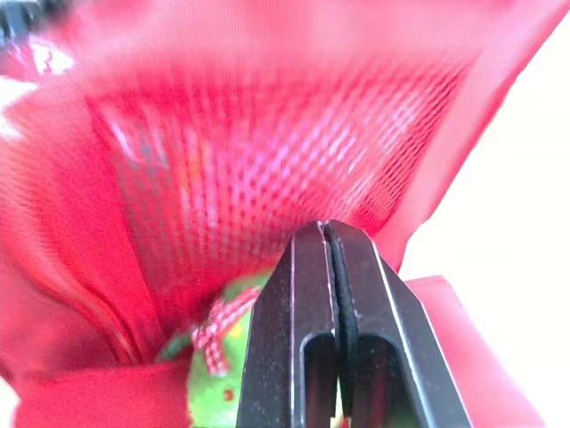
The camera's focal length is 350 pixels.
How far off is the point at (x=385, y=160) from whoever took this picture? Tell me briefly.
Approximately 102mm.
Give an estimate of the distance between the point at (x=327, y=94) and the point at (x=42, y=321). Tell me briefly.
92mm
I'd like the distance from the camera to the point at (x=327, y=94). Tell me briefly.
77mm from the camera.
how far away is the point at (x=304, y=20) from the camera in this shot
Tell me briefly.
Depth: 69mm.
